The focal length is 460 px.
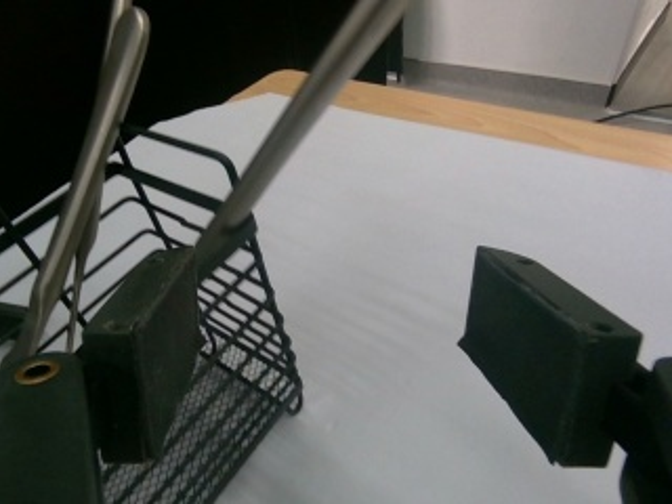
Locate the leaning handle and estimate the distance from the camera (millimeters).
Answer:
[301,116], 111 millimeters

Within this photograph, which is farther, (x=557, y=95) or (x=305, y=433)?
(x=557, y=95)

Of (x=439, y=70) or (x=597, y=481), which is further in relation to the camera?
(x=439, y=70)

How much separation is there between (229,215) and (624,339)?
3.75 inches

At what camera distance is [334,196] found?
35.9 cm

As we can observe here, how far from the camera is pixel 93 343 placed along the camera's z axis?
2.58 inches

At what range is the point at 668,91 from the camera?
64.64 inches

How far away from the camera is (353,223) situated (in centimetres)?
33.3

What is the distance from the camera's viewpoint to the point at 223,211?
129mm

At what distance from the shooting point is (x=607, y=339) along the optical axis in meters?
0.072

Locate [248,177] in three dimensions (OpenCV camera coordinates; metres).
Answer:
(-0.024, -0.020, 0.122)

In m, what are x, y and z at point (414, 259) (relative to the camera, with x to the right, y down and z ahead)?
(0.050, 0.005, 0.301)

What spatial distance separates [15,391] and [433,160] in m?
0.355

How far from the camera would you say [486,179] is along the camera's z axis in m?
0.352

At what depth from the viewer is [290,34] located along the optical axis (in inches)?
56.97

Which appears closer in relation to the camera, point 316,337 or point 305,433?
point 305,433

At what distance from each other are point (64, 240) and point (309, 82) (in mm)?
105

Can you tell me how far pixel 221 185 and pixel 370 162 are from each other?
0.128 m
